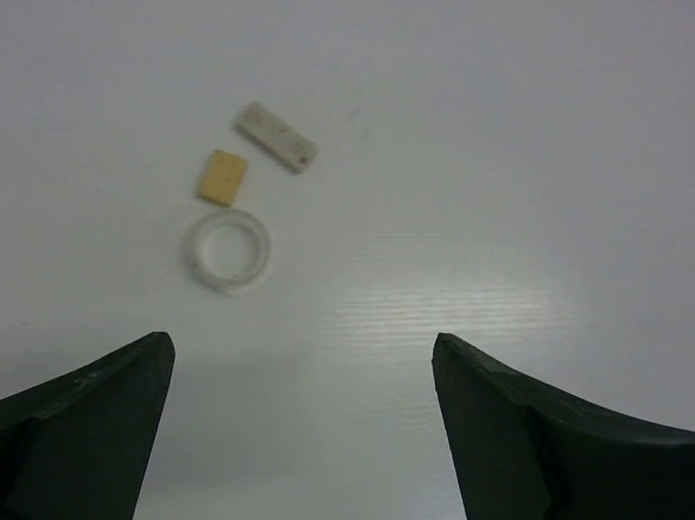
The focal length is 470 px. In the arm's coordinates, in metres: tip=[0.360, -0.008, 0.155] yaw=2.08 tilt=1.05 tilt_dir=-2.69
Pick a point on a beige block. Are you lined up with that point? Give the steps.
Beige block: at (227, 168)
Going straight down, the gripper lands at: (284, 354)
Offset right in the image ≈ -0.039 m
Offset up in the image ≈ 0.118 m
Image right, in the arm's axes = (cos(yaw), sin(yaw)) = (cos(2.08), sin(2.08)) = (-0.487, 0.873)
Image up, in the arm's axes = (-sin(yaw), cos(yaw)) = (-0.873, -0.487)
Move = offset right × image right + offset up × image up = -0.039 × (-0.487, 0.873) + 0.118 × (-0.873, -0.487) = (-0.084, -0.092) m
Target = tip + move = (0.360, -0.008) + (-0.084, -0.092) = (0.276, -0.100) m
Distance to move = √((-0.084)² + (-0.092)²) = 0.125 m
Lined up (within 0.02 m)? 0.125 ≥ 0.02, so no
